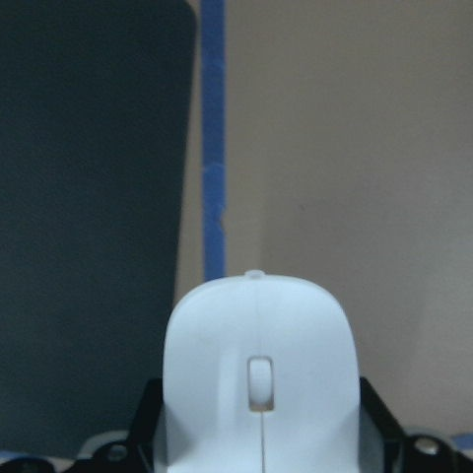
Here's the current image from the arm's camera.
Determine, in the wrist camera frame, whether the TCP must shift up or down to point straight at the white mouse at pixel x=261, y=371. Answer in a sentence.
For pointing at the white mouse at pixel x=261, y=371, the required shift in the wrist image is up.
